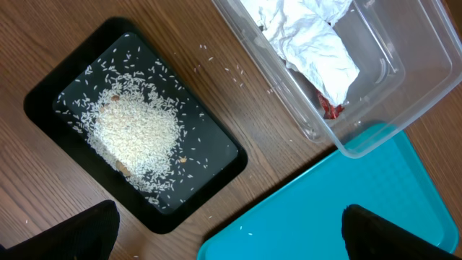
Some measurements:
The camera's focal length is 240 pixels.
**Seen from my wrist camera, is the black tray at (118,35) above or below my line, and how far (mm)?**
48 millimeters up

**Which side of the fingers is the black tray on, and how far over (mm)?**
163 millimeters to the left

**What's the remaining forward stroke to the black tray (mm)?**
285 millimeters

